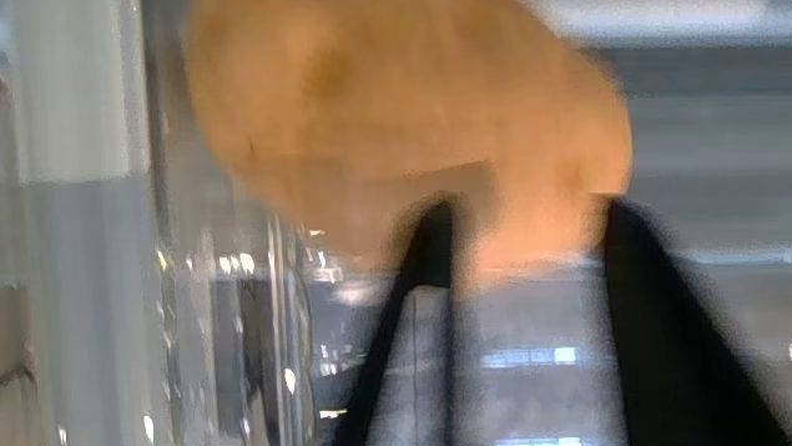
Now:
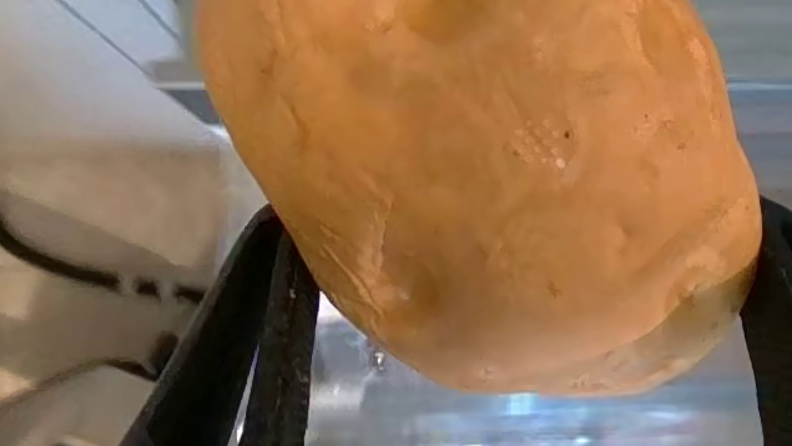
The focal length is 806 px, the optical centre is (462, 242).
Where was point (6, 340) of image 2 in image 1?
out of view
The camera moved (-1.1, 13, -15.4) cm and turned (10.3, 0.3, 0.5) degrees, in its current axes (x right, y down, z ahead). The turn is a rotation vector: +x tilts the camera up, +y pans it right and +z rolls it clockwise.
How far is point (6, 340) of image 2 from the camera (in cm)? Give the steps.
Match in image 1: out of view, so can't triangulate
Estimated depth ≈ 114.6 cm
